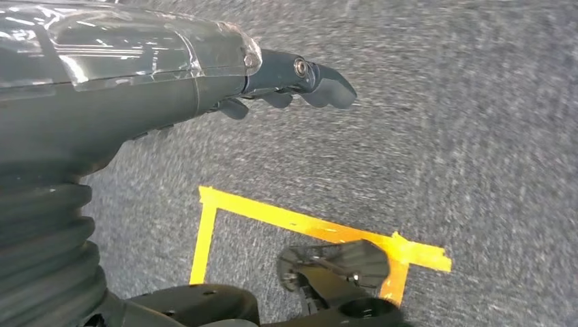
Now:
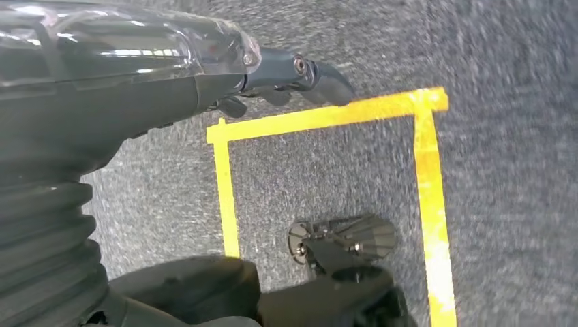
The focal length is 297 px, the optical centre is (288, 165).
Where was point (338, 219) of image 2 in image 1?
[329, 245]
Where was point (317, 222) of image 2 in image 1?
[306, 247]
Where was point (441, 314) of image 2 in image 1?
out of view
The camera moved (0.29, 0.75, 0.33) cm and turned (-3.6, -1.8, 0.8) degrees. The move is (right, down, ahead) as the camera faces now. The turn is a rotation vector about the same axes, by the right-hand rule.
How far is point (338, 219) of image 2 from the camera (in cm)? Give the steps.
Match in image 1: (329, 245)
Lens distortion: small
With the camera's turn undone = (329, 245) rotated by (3.6, 1.8, -0.8) degrees = (339, 225)
Disparity in y = 225 - 219 = 6 px, too small to triangulate
Depth ~ 68.4 cm
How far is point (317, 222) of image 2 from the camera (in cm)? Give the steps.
Match in image 1: (306, 247)
Lens distortion: small
With the camera's turn undone = (306, 247) rotated by (3.6, 1.8, -0.8) degrees = (316, 227)
Disparity in y = 227 - 222 = 5 px, too small to triangulate
Depth ~ 70.4 cm
